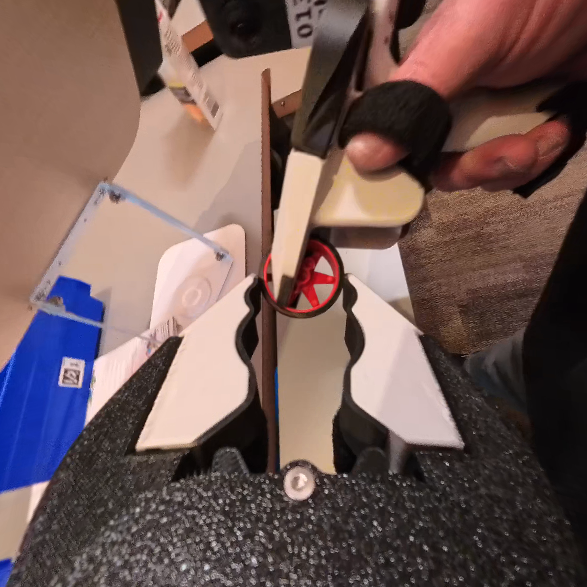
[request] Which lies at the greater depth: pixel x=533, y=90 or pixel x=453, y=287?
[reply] pixel x=453, y=287
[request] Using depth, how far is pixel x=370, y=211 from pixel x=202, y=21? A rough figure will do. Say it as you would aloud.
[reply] eighty-one centimetres
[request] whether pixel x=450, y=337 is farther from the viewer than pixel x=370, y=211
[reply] yes
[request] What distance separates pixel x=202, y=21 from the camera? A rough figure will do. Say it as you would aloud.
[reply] sixty-five centimetres
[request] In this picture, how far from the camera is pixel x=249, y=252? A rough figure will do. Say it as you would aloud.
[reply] forty-one centimetres
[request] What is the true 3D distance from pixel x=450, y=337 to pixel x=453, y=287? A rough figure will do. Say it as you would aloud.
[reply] twenty centimetres
